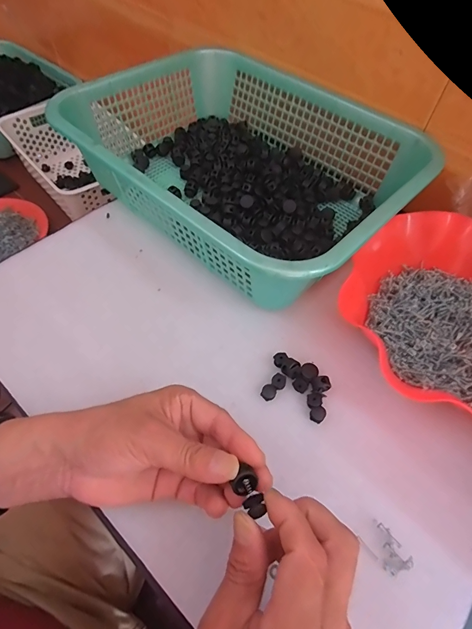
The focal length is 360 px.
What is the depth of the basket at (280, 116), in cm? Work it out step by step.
Edges: (84, 83), (335, 271)
True size ≈ 38.2 cm
Size in pixels = √((335 - 84)² + (271 - 83)²) = 314 px
Distance = focal length · true size / size in pixels = 360 · 38.2 / 314 = 43.8 cm
